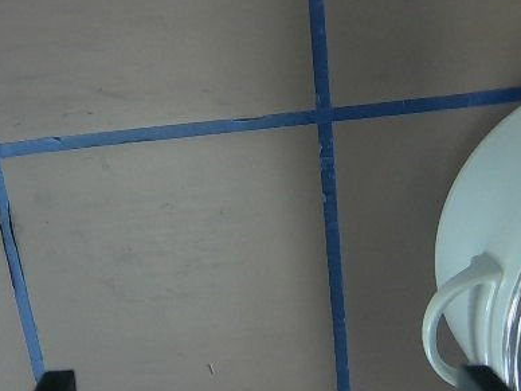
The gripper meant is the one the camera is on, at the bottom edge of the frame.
distance, fingertips to the pot near <505, 225>: 22.1 centimetres.
